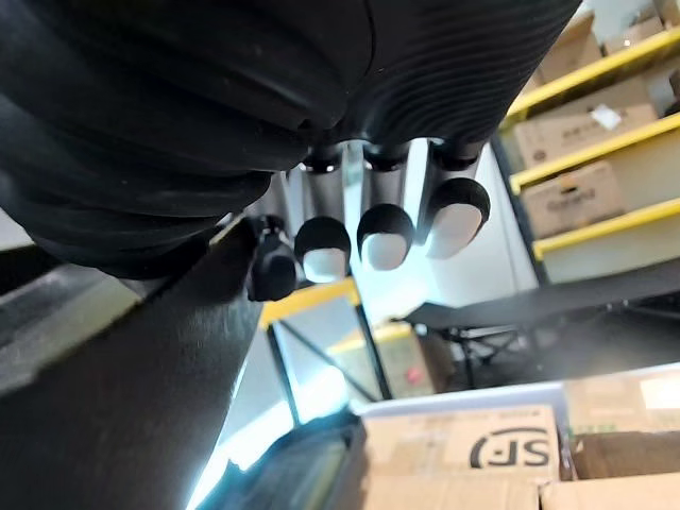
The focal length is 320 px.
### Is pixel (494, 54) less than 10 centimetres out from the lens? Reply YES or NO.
YES

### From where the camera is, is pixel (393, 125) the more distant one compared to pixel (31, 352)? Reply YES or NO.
YES

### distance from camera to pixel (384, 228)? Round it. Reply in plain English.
12 centimetres or so.

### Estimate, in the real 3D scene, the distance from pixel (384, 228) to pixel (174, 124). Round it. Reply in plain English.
Roughly 8 centimetres in a straight line.

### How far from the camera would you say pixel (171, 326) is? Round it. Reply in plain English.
About 8 centimetres.

